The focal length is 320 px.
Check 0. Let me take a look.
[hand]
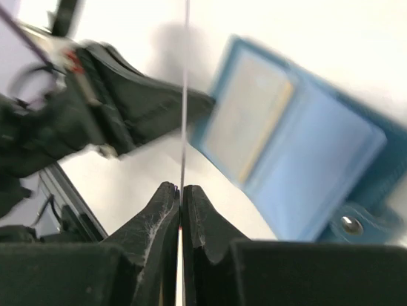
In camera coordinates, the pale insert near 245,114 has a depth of 0.26 m.
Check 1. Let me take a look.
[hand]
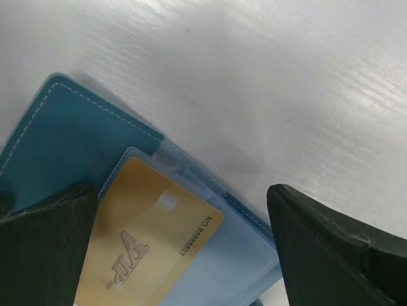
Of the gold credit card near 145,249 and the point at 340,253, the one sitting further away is the gold credit card near 145,249.
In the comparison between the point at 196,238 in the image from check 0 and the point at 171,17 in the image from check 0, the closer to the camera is the point at 196,238 in the image from check 0.
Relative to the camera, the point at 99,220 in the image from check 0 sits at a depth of 0.49 m.
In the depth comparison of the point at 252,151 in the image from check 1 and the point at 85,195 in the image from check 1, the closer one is the point at 85,195 in the image from check 1.
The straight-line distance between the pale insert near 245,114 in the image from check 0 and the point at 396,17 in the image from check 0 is 0.12 m.
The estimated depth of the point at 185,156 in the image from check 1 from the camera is 0.16 m.
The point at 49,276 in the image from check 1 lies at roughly 0.10 m from the camera.
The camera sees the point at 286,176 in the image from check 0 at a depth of 0.23 m.
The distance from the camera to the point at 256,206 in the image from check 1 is 0.17 m.
